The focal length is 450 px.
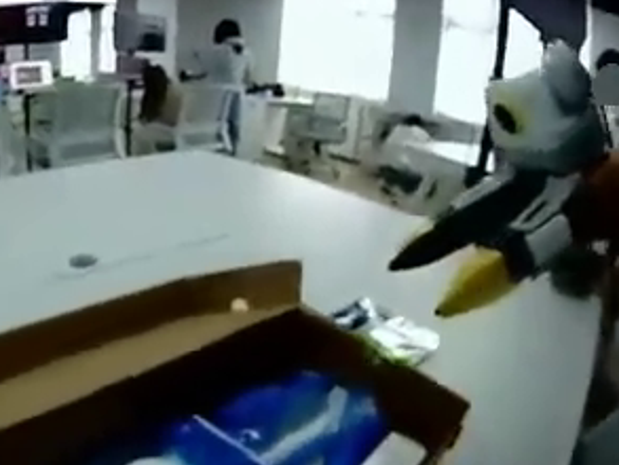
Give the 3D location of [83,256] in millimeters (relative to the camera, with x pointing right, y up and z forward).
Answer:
(-310, -29, 560)

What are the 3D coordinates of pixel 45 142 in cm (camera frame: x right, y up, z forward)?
(-151.1, 58.3, 227.0)

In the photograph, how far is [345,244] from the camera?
754 mm

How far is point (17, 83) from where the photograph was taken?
8.470ft

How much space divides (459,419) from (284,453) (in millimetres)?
115

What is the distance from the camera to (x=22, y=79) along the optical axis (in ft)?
8.56

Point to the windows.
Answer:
(381,28)

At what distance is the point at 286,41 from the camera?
5265 mm

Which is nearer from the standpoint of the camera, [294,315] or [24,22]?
[294,315]

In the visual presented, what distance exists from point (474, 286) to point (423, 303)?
0.36 metres

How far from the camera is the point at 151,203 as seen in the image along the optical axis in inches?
32.12

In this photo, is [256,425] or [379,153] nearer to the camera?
[256,425]

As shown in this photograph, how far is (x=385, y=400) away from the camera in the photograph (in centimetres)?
30.4

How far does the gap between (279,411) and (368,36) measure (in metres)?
5.08

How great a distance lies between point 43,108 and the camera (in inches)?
88.00

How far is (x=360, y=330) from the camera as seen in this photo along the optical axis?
1.627 feet

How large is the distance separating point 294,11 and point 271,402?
560.5cm

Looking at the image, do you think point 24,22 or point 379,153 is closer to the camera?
point 24,22
